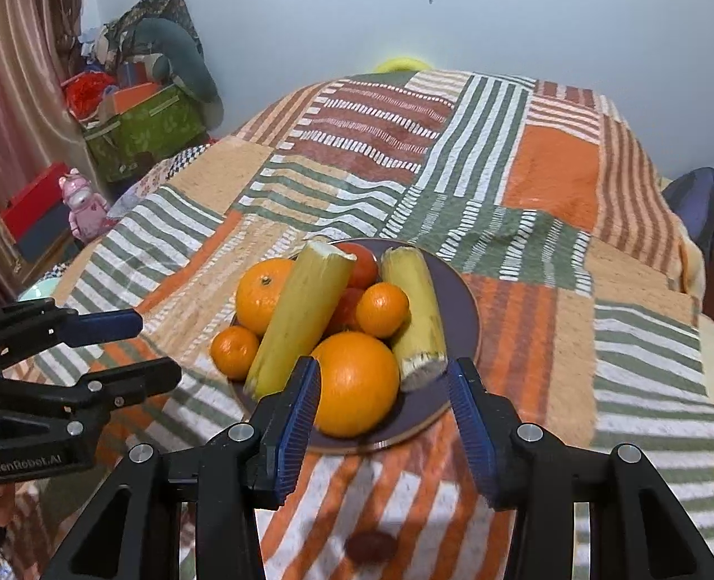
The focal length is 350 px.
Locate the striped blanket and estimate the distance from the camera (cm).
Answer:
[532,169], 35.6 cm

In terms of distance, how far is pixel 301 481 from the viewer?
0.599ft

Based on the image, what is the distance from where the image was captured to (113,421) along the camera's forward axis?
215mm

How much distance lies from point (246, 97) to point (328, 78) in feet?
1.353

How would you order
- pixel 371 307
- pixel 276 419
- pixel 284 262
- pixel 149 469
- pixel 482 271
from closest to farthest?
1. pixel 149 469
2. pixel 276 419
3. pixel 371 307
4. pixel 284 262
5. pixel 482 271

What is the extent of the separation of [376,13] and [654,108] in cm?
106.4

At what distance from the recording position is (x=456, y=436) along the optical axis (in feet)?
0.624

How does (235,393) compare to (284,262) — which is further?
(284,262)

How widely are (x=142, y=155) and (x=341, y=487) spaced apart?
3.833ft

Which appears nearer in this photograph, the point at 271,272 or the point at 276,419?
the point at 276,419

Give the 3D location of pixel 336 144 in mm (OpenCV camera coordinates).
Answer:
(-29, -187, 419)

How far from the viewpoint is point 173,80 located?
1169 millimetres

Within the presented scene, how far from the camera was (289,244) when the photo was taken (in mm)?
357

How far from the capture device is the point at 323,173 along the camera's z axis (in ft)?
1.330

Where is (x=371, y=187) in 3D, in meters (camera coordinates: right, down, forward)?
(0.016, -0.119, 0.394)

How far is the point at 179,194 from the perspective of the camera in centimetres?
39.5

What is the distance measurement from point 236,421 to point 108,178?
1622 mm

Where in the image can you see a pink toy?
[79, 202]

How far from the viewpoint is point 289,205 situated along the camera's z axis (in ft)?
1.279
